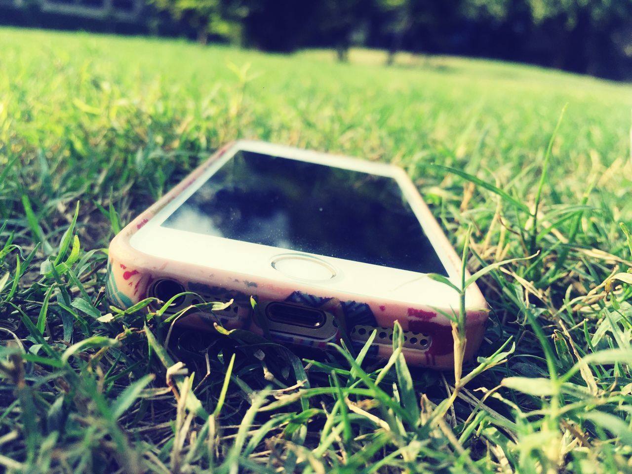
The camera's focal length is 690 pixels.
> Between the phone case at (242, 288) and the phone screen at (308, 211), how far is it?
4 cm
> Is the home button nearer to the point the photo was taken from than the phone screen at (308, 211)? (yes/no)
yes
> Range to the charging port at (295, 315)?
11 cm
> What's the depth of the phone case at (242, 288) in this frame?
11 cm
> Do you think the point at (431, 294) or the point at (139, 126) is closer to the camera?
the point at (431, 294)
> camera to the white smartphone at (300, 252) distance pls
12 cm
